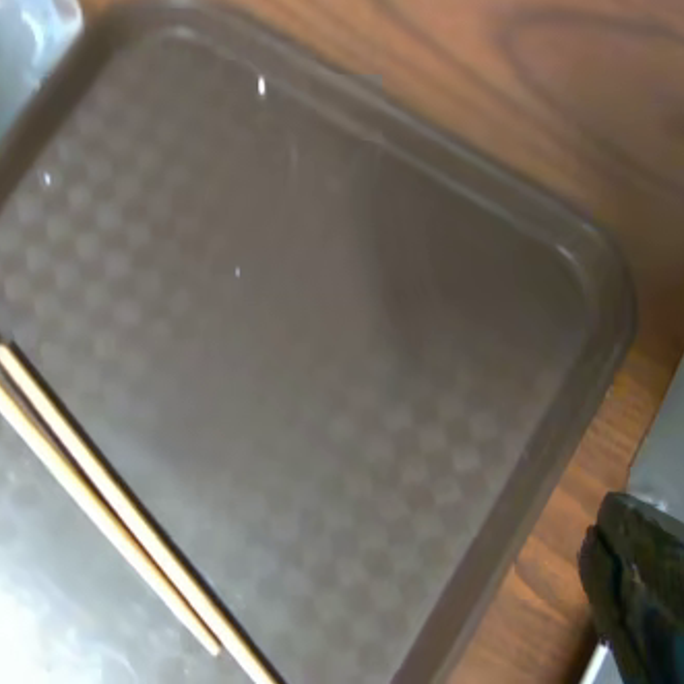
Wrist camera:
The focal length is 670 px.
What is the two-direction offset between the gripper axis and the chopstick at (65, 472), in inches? You'd move 3.3 inches to the left and 4.9 inches down.
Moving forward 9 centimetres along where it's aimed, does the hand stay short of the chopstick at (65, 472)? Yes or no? Yes
